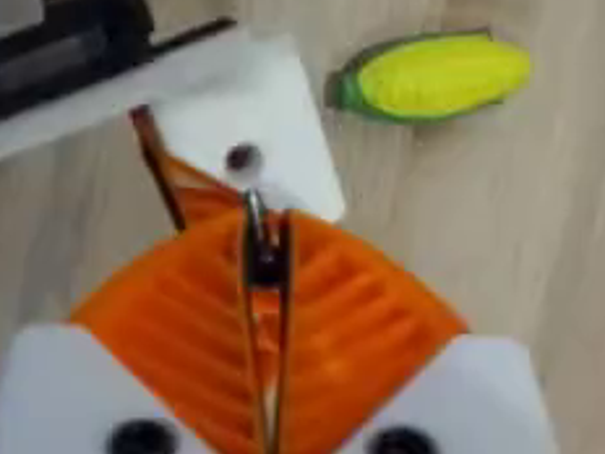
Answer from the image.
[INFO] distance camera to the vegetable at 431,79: 0.41 m
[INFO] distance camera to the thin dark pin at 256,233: 0.19 m
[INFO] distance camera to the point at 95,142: 0.40 m
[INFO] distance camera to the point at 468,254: 0.47 m
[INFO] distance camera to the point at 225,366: 0.17 m
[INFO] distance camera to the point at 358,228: 0.45 m
